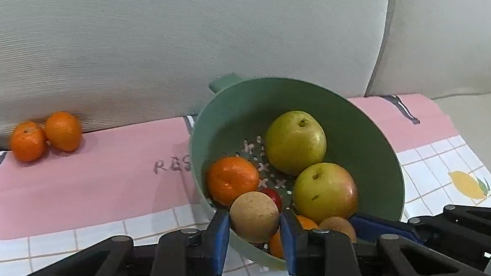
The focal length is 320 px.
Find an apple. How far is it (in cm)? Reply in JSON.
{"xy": [325, 191], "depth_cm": 26.9}
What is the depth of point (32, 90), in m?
0.262
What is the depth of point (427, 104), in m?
0.493
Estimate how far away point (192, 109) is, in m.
0.361
